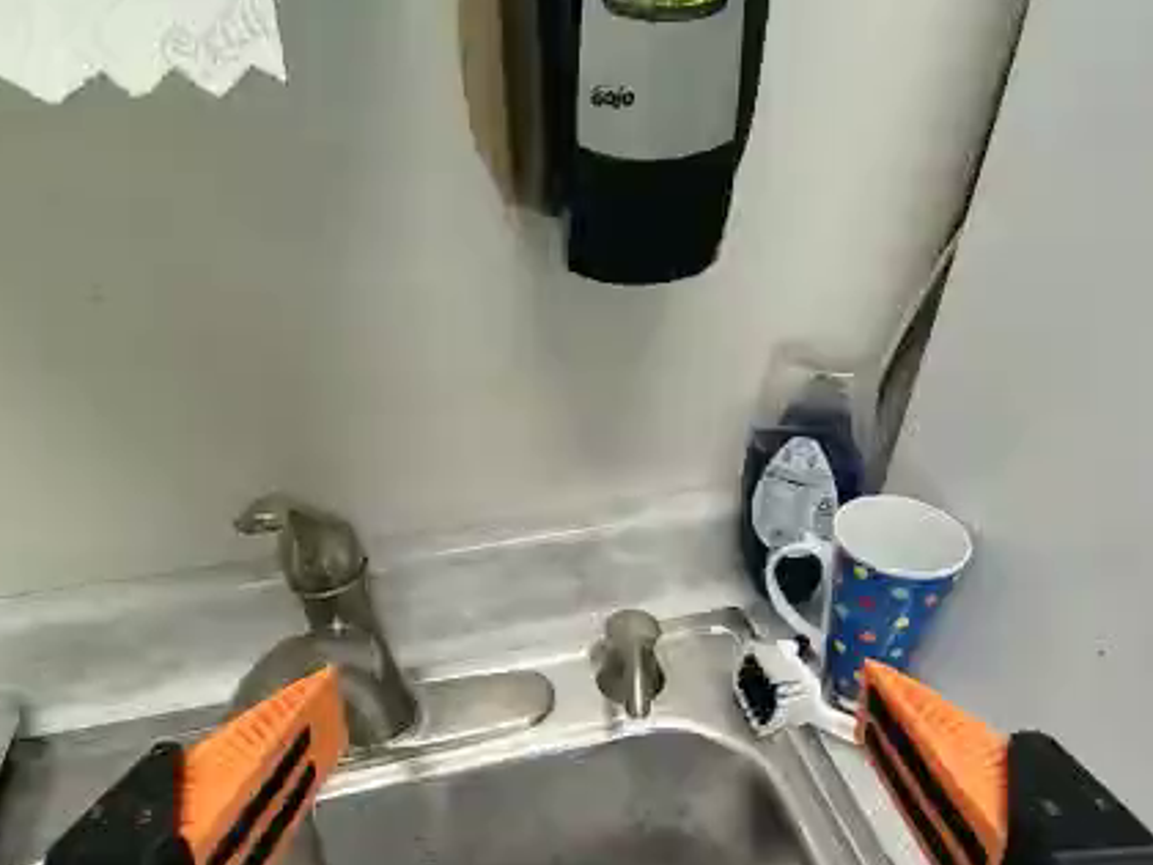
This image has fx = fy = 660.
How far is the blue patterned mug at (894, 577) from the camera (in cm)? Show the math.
True span: about 13.3 cm
Edges: (805, 633), (966, 532)
Span in the image = sqrt((966 - 805)^2 + (633 - 532)^2) = 190 px
Depth = focal length * true span / span in the image = 660 * 13.3 / 190 = 46.2 cm
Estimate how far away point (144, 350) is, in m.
0.396
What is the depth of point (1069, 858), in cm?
10.6
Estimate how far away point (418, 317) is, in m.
0.426
